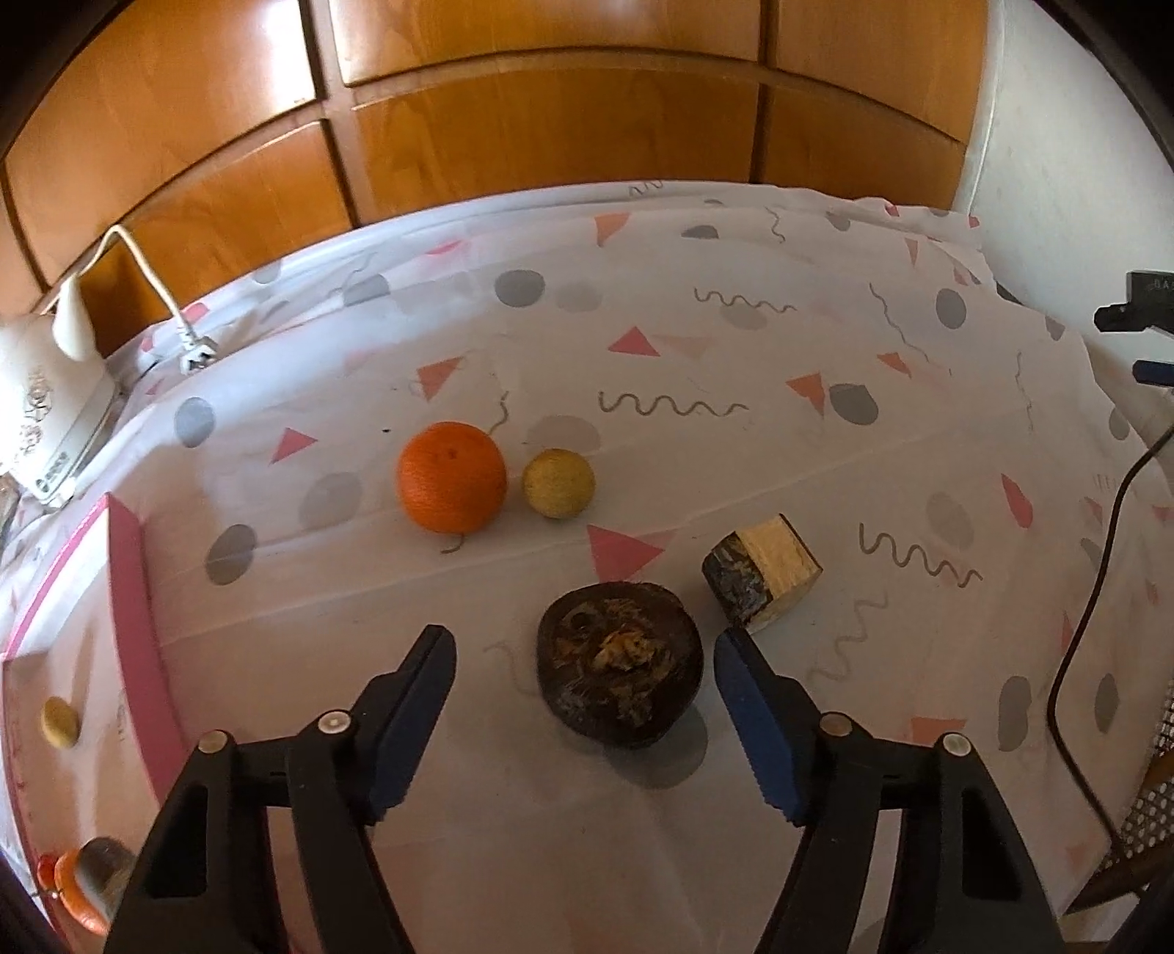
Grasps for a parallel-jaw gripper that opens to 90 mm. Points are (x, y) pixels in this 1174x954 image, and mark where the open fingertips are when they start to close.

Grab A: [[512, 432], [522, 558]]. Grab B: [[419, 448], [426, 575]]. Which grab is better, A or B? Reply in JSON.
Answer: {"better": "B", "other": "slips"}

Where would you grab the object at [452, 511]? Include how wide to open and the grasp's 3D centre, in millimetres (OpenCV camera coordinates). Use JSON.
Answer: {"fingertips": [[399, 591], [486, 417]], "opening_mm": 82, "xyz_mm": [-50, -6, 159]}

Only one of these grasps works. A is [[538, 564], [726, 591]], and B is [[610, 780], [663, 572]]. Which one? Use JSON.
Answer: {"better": "B", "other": "slips"}

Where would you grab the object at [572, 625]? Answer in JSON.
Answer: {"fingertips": [[507, 578], [744, 748]]}

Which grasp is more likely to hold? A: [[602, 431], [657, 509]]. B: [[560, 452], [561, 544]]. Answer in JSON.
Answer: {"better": "B", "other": "misses"}

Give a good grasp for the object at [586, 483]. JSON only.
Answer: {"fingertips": [[550, 567], [567, 436]]}

